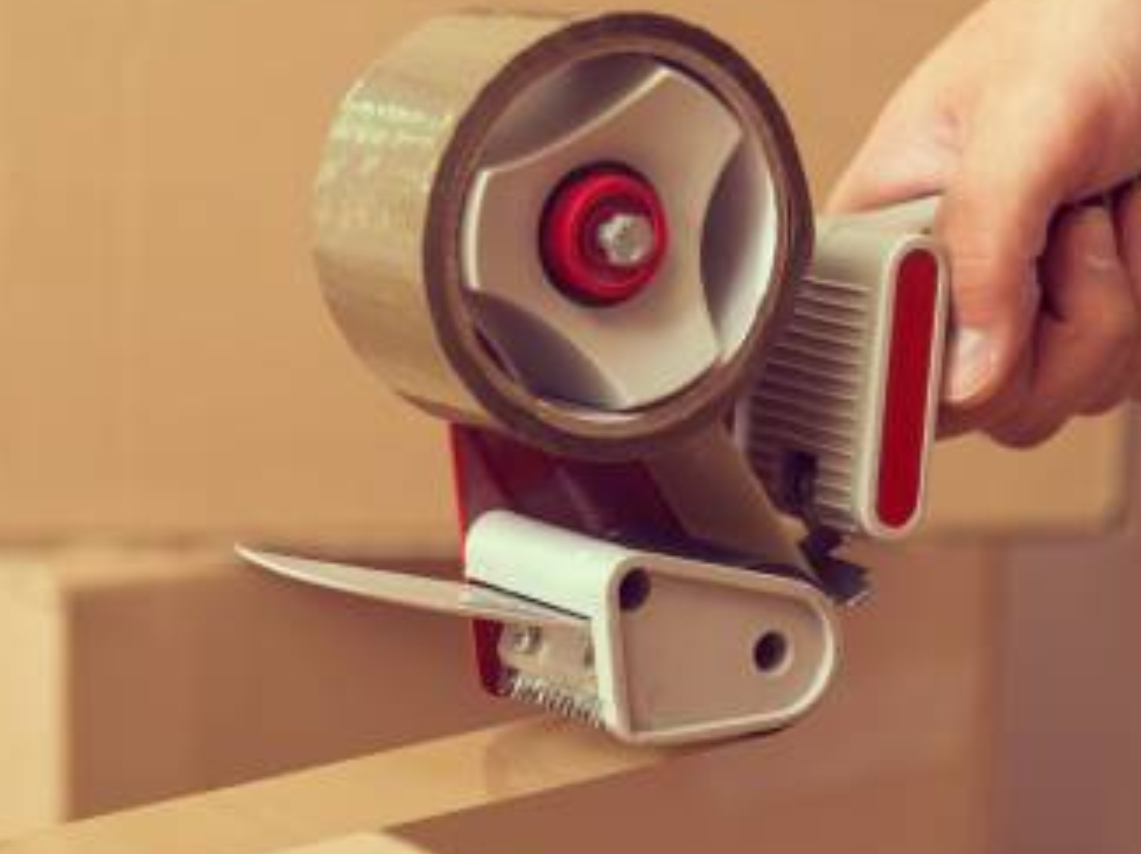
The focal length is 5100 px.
<question>Find the depth of the tape dispenser. (Unit: centimetres) A rough figure will do. Digits only.</question>
<answer>104</answer>
